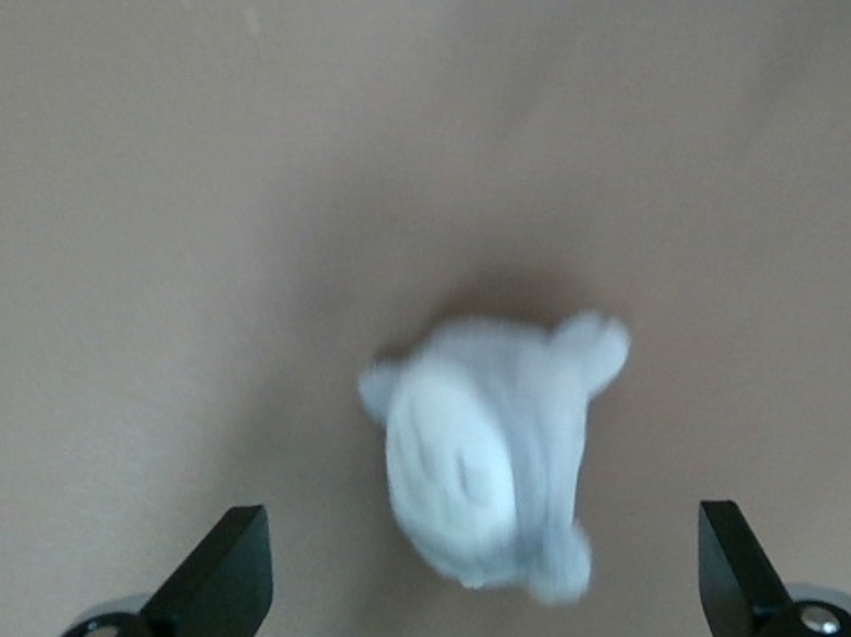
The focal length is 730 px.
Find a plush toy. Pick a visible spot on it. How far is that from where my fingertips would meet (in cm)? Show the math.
Where the fingertips would meet: pixel (486, 515), depth ≈ 16.4 cm
Plush toy: pixel (481, 408), depth ≈ 23.5 cm
Forward = object depth - fingertip depth = 23.5 - 16.4 = 7.1 cm
Right of the fingertips ≈ -0.6 cm
Down from the fingertips ≈ -0.9 cm
Distance = √(forward² + right² + down²) = √(7.1² + (-0.6)² + (-0.9)²) = 7.2 cm
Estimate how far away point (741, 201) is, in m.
0.298
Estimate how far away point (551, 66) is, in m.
0.276
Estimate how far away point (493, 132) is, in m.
0.280
